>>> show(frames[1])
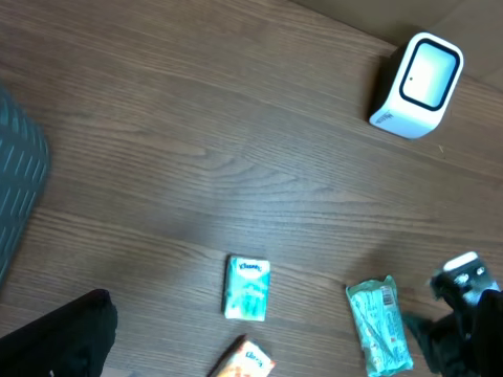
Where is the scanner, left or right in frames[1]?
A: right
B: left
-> A
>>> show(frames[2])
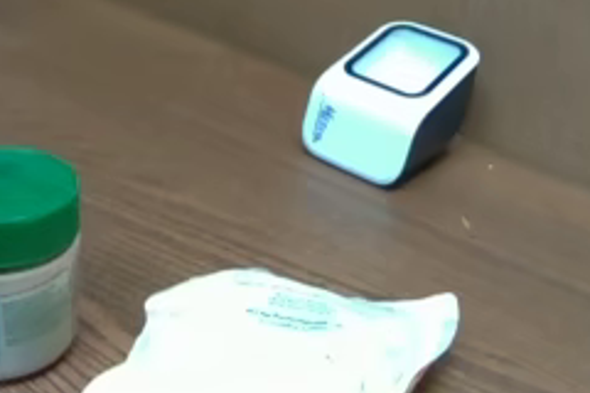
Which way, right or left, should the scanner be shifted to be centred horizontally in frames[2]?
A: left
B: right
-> A
